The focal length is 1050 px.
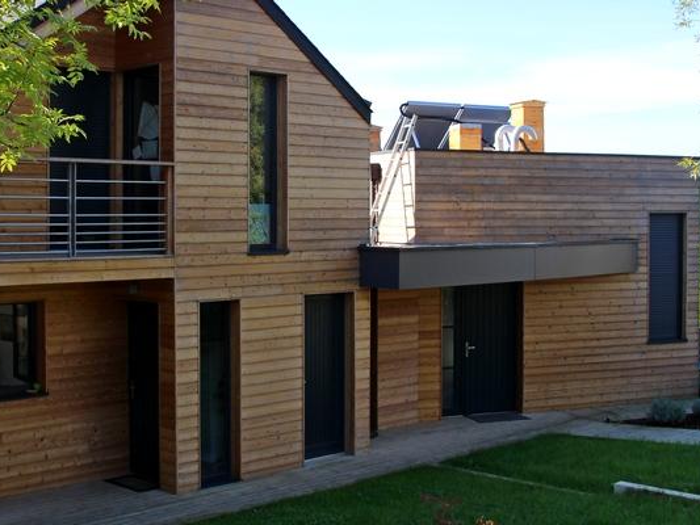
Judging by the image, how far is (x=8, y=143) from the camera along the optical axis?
690cm

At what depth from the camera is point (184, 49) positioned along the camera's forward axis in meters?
11.0

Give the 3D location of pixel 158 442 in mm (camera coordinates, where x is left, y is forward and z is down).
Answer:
(2128, 11603, 2004)

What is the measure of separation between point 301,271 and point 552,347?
226 inches

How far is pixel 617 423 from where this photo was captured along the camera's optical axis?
15.5 m

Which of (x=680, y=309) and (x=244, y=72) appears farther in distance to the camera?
(x=680, y=309)

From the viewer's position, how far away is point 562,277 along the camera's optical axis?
50.8 feet

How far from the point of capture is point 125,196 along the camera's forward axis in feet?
39.1

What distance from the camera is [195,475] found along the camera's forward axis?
36.9ft

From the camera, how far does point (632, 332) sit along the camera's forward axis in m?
17.1

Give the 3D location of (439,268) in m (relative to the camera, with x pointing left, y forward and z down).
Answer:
(-1.12, 13.30, 0.07)

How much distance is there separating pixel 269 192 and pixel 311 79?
4.68ft

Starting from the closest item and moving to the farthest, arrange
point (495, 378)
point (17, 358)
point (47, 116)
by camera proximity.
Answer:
1. point (47, 116)
2. point (17, 358)
3. point (495, 378)

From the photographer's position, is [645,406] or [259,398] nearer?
[259,398]

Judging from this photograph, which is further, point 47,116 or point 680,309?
point 680,309

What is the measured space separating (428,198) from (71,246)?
648 cm

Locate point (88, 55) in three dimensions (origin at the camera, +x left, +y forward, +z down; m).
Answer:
(2.88, 11.51, -2.28)

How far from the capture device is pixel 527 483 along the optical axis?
1165 centimetres

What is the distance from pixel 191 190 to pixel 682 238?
968cm

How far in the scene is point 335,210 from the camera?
12.7m

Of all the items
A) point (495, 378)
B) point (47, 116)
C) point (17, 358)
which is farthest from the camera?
point (495, 378)

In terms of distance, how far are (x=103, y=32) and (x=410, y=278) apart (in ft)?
15.1

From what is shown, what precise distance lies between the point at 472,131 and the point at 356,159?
6117mm
